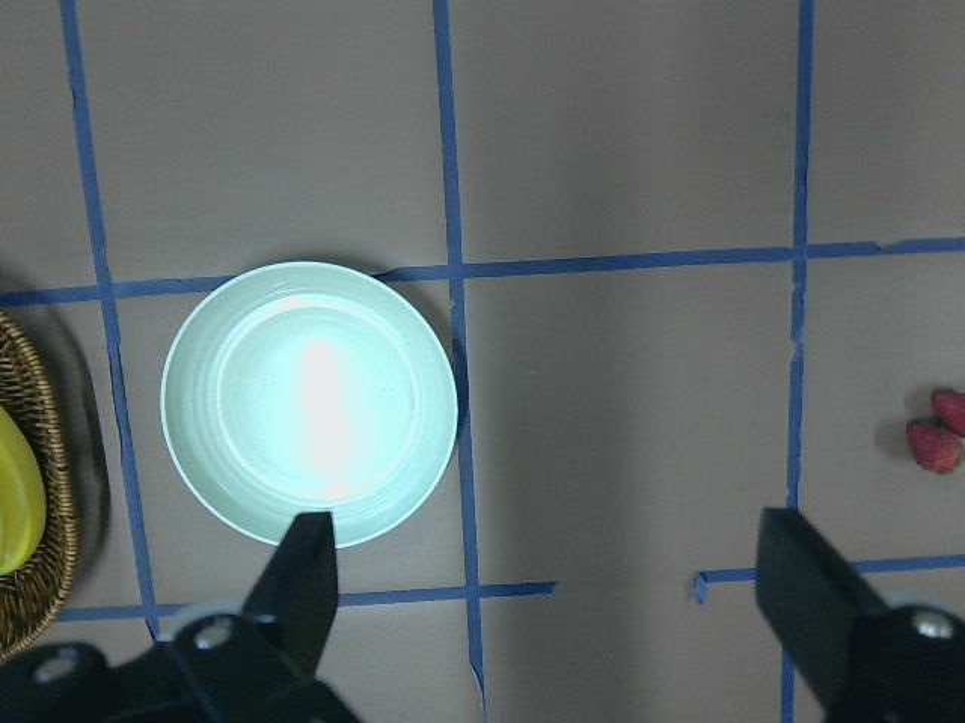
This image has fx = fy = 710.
On which side, left or right, of the fingers is the strawberry near (937, 445)?

Right.

How far are the tips of the gripper jaws from the plate near (309, 387)?

Approx. 35.8 cm.

I need the approach-axis distance from the fingertips to the strawberry near (937, 445).

Approx. 32.6 cm.

